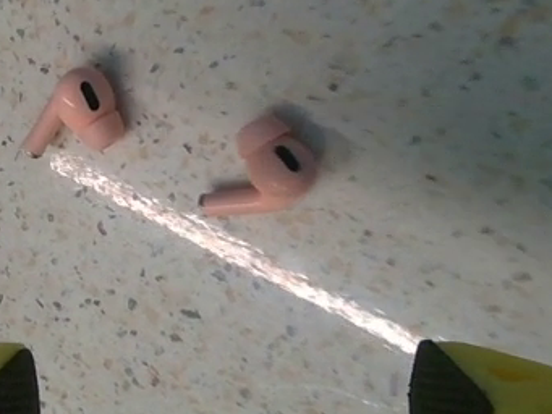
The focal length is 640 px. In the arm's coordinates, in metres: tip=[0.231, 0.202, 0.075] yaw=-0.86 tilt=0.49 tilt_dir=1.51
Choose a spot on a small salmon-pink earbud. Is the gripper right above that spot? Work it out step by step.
Small salmon-pink earbud: pixel (282, 164)
Going straight down, the gripper lands at: (318, 248)
Offset right in the image ≈ -0.006 m
Offset up in the image ≈ 0.022 m
Image right, in the arm's axes = (cos(yaw), sin(yaw)) = (cos(-0.86), sin(-0.86)) = (0.652, -0.758)
Image up, in the arm's axes = (-sin(yaw), cos(yaw)) = (0.758, 0.652)
Move = offset right × image right + offset up × image up = -0.006 × (0.652, -0.758) + 0.022 × (0.758, 0.652) = (0.013, 0.019) m
Goal = tip + move = (0.231, 0.202) + (0.013, 0.019) = (0.244, 0.221) m
Length of the move = √(0.013² + 0.019²) = 0.023 m
Lined up (within 0.02 m)? 0.023 ≥ 0.02, so no
